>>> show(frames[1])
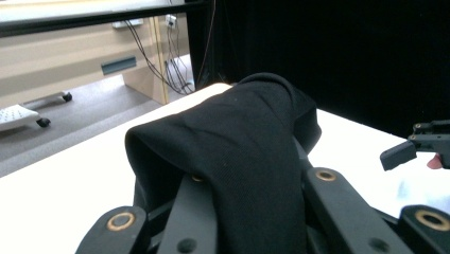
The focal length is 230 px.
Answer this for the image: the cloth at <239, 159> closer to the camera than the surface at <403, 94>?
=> yes
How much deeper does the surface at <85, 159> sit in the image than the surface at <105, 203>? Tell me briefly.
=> Approximately 0.09 m.
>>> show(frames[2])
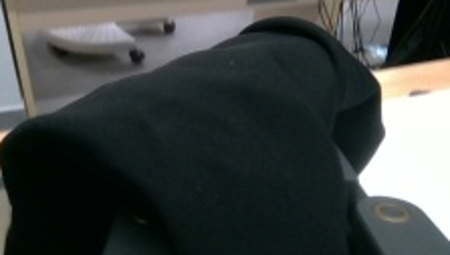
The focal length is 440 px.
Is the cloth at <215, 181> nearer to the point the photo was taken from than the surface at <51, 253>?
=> yes
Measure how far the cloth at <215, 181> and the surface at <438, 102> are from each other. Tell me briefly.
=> Straight line: 0.53 m.
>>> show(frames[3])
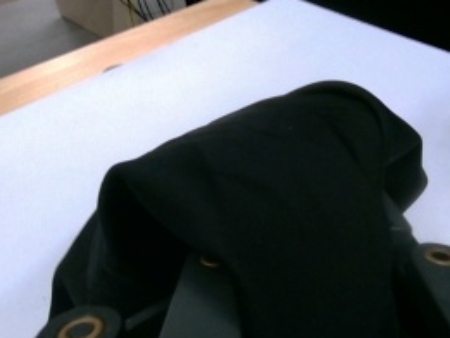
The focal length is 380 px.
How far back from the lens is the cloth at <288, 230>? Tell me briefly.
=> The depth is 0.07 m.
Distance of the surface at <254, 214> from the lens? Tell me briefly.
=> About 0.07 m from the camera.
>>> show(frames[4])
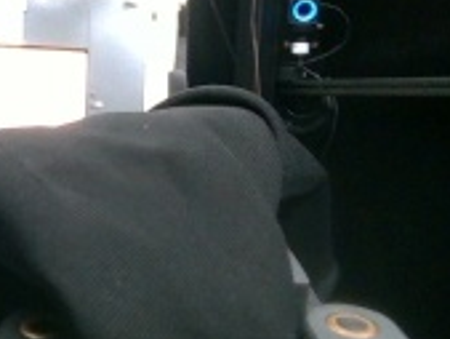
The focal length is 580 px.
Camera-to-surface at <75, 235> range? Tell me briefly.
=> About 0.07 m.
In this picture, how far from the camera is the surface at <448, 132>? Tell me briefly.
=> About 1.45 m from the camera.
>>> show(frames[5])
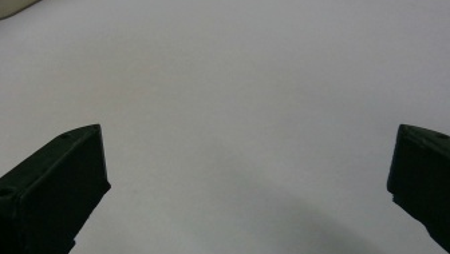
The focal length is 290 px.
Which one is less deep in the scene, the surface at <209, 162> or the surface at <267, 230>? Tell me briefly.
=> The surface at <267, 230> is closer to the camera.
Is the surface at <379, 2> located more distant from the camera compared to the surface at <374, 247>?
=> yes
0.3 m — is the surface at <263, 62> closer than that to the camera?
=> yes
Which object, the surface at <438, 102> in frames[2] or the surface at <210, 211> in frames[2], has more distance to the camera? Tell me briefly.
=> The surface at <438, 102> in frames[2] is the farther one.
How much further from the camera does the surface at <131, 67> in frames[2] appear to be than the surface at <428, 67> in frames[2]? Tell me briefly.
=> Close to 1.18 m.
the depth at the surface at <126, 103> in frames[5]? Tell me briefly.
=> Its depth is about 0.21 m.
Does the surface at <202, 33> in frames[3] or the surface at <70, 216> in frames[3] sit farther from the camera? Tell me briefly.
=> I'd go with the surface at <202, 33> in frames[3].
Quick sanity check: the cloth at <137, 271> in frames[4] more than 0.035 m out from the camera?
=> yes
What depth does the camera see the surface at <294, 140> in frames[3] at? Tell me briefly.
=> I'd say 0.09 m.
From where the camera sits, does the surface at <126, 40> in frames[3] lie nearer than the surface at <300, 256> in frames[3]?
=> no
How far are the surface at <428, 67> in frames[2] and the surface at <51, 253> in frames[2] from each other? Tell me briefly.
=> Close to 0.66 m.
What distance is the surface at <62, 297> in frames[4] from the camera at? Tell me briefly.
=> About 0.07 m.
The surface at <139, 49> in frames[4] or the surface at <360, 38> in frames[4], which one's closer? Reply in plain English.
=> The surface at <360, 38> in frames[4], by the look of it.
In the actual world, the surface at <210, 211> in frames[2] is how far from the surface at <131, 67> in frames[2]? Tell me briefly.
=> Close to 1.83 m.
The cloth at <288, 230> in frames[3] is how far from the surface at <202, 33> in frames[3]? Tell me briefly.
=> Straight line: 0.40 m.
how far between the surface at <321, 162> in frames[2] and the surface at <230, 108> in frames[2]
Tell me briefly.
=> It's about 0.02 m.
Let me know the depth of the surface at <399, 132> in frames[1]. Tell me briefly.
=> 1.08 m, roughly.
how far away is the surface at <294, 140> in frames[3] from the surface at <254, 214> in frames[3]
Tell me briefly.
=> It comes to 0.03 m.
